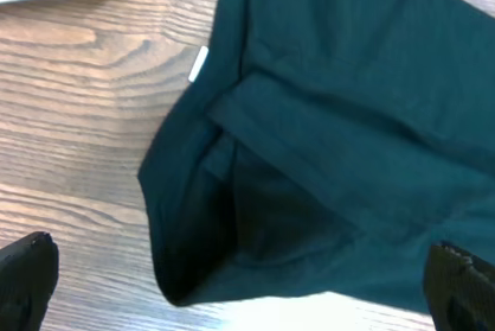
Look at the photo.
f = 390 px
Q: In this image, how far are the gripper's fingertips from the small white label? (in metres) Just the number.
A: 0.203
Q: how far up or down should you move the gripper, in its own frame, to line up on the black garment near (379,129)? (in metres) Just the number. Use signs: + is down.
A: 0.056
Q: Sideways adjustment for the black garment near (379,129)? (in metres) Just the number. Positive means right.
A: 0.098
